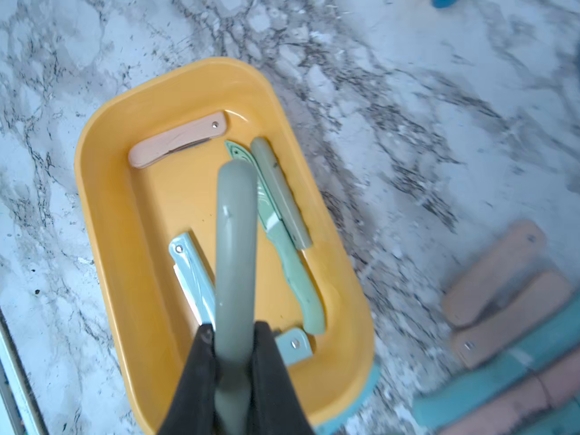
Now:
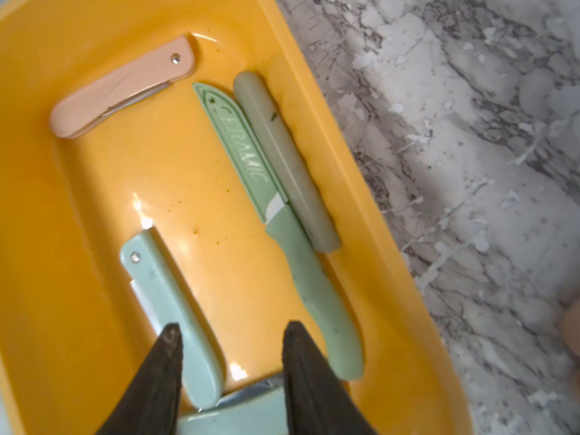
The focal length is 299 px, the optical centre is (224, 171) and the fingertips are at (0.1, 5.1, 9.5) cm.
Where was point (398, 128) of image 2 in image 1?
[349, 179]
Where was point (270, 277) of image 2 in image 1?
[267, 266]
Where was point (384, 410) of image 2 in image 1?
[338, 357]
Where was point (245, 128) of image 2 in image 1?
[256, 171]
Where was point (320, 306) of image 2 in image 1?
[298, 285]
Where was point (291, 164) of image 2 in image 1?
[285, 195]
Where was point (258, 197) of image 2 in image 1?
[262, 214]
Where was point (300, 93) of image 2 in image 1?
[291, 154]
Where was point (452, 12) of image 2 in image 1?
[381, 114]
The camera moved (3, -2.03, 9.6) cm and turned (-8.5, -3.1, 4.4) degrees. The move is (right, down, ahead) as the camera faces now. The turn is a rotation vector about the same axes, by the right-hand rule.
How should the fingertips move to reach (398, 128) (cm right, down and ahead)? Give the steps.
Match in image 1: (349, 179)
Lens distortion: small
With the camera's turn undone = (349, 179) rotated by (8.5, 3.1, -4.4) degrees = (368, 124)
Disparity in x = 368 - 398 = -30 px
Pixels from centre = 368 - 224 = 144 px
Depth = (focal length * move right - pixels from centre * move ahead) / disparity = (299 * 3 - 144 * 9.6) / (-30) = (897 - 1382.4) / (-30) = -485.4 / (-30) = 16.2 cm
Right of the camera ~ 9.5 cm
Down from the camera ~ -2.1 cm
From the fingertips = (right, down, depth) - fingertips = (9.5, -2.1, 16.2) - (0.1, 5.1, 9.5) = (9.4, -7.2, 6.7) cm
Would closing now pinch that exact spot? no
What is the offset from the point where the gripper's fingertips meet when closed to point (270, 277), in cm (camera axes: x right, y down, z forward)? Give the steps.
Match in image 1: (267, 266)
Lens distortion: small
With the camera's turn undone = (267, 266) rotated by (8.5, 3.1, -4.4) degrees = (287, 216)
Disparity in y = 216 - 277 = -61 px
Pixels from centre = 216 - 171 = 45 px
Depth = (focal length * move down - pixels from centre * move ahead) / disparity = (299 * (-2.03) - 45 * 9.6) / (-61) = (-606.97 - 432) / (-61) = -1038.97 / (-61) = 17.0 cm
Right of the camera ~ 2.6 cm
Down from the camera ~ 5.6 cm
From the fingertips = (right, down, depth) - fingertips = (2.6, 5.6, 17.0) - (0.1, 5.1, 9.5) = (2.5, 0.5, 7.5) cm
Would closing now pinch that exact spot? no
